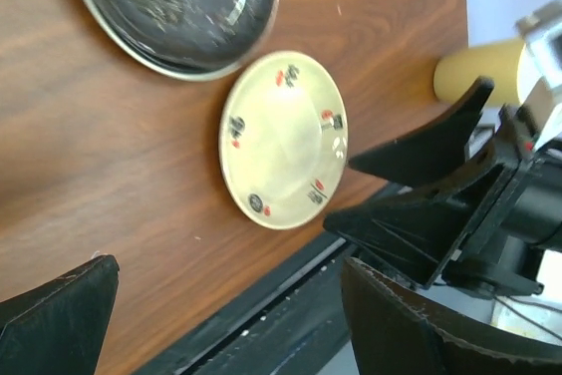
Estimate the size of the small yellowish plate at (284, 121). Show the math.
Actual size ~ 15.0 cm
Opposite edges: (283, 52), (283, 228)
Size in the image = 228 - 52 = 176 px
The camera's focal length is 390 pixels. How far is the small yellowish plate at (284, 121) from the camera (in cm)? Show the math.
Distance from the camera = focal length * actual size / size in the image = 390 * 15.0 / 176 = 33.2 cm
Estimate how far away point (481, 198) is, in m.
0.207
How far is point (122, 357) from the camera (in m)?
0.288
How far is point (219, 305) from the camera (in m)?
0.339
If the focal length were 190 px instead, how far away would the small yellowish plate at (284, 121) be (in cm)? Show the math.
Distance from the camera = focal length * actual size / size in the image = 190 * 15.0 / 176 = 16.2 cm
